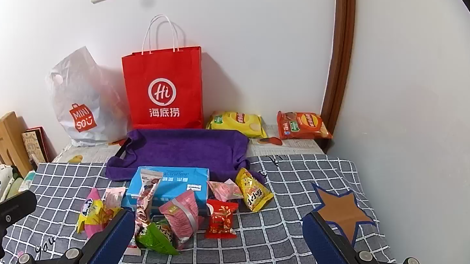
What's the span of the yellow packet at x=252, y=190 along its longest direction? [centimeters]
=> Probably 8.1 cm.
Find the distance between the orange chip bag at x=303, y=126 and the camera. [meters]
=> 0.631 m or so.
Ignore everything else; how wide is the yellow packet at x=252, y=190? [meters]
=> Around 0.043 m across.
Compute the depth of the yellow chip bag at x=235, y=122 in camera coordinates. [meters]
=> That's 0.623 m.
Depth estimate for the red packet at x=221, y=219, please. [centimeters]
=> About 32.9 cm from the camera.
